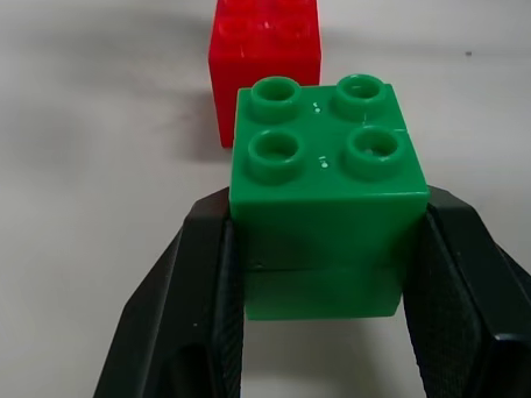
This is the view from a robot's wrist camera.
Measure the width of the small green studded plastic cube near x=328, y=191 from the image. In cm, please.
approximately 3.1 cm

So how long's the small green studded plastic cube near x=328, y=191? In cm, please.
approximately 4.8 cm

At what distance from the camera does the red studded plastic cube near x=264, y=35 appear? In cm, please.
approximately 12.5 cm

